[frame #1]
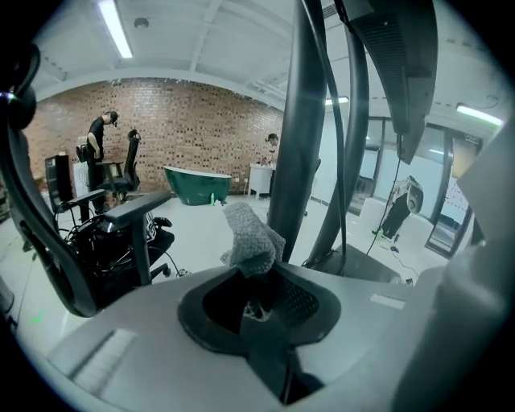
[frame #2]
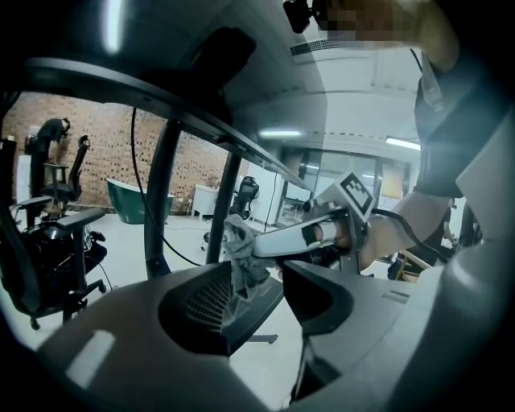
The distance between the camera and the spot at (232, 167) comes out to 38cm.
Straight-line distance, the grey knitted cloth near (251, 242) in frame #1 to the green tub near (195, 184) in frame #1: 222cm.
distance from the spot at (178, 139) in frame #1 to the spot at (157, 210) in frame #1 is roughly 144cm
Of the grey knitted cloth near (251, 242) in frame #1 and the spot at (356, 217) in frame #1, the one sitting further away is the spot at (356, 217) in frame #1.
